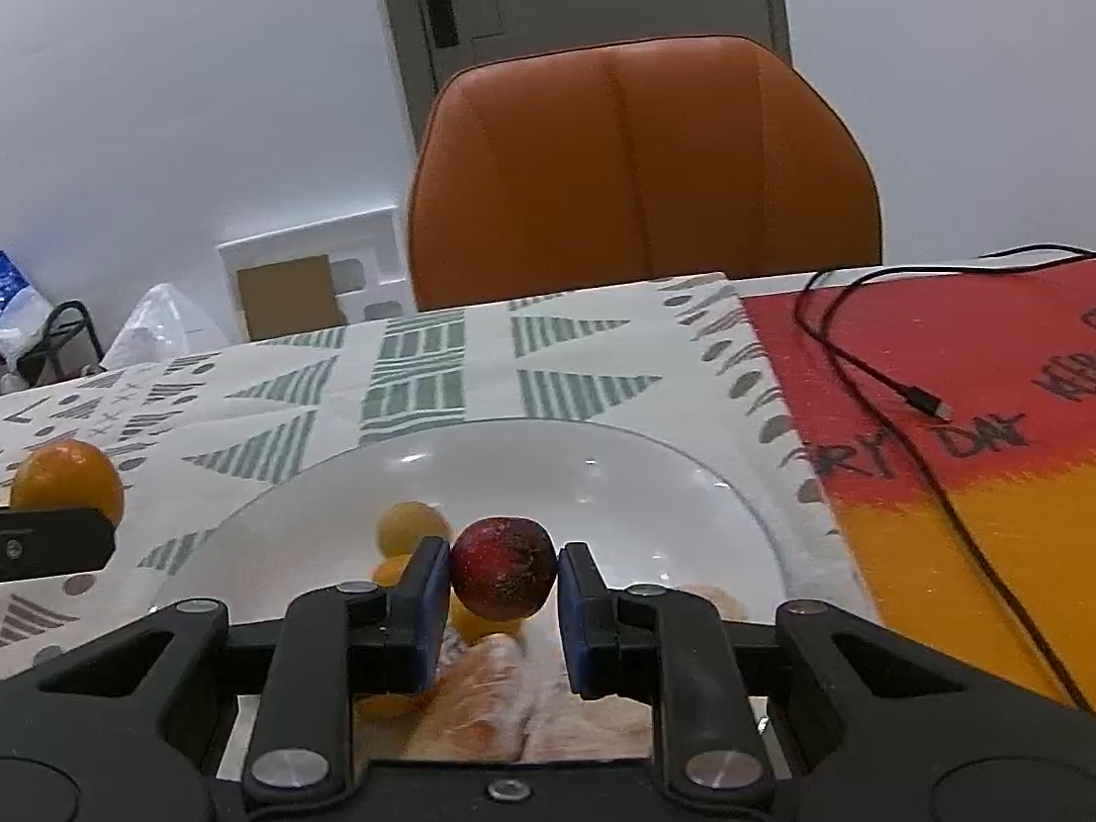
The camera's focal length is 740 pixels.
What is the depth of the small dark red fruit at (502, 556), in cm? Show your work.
Physical size ~ 2.0 cm
Opposite edges: (502, 517), (502, 621)
Apparent size = 621 - 517 = 104 px
Depth = focal length * physical size / apparent size = 740 * 2.0 / 104 = 14.2 cm
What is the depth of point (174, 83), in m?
1.569
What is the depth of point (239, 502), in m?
0.344
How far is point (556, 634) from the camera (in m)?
0.238
